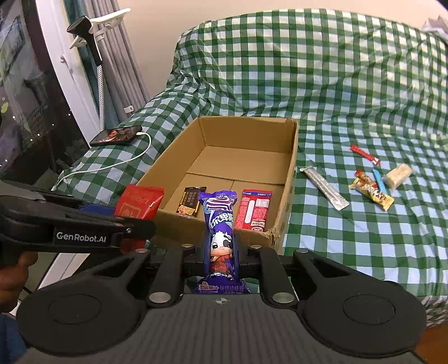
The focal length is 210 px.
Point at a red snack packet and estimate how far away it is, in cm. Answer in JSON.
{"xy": [252, 212], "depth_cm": 41.2}
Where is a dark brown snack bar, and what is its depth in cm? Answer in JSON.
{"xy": [189, 205], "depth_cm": 44.8}
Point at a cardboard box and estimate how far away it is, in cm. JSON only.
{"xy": [218, 153], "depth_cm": 60.2}
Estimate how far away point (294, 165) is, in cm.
36.5
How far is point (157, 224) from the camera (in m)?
0.37
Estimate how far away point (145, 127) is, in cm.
55.5
